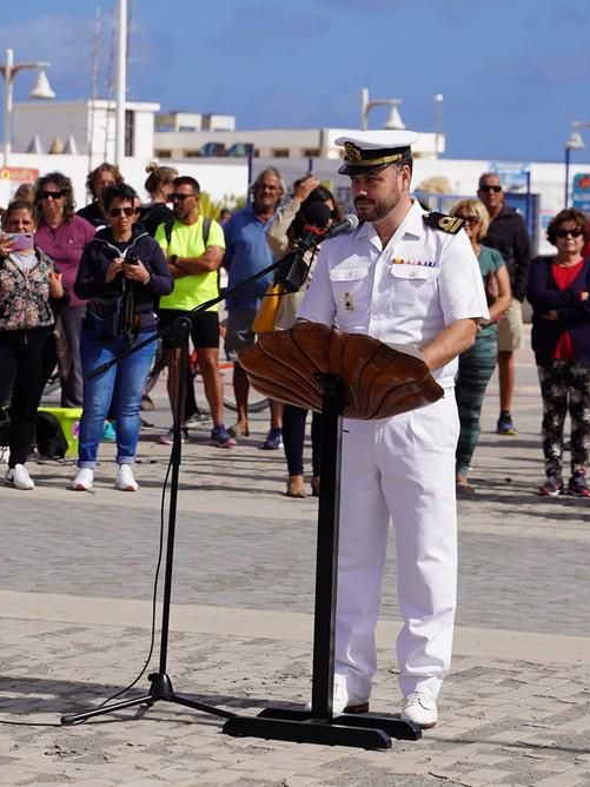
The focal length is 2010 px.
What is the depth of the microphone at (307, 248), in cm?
660.2
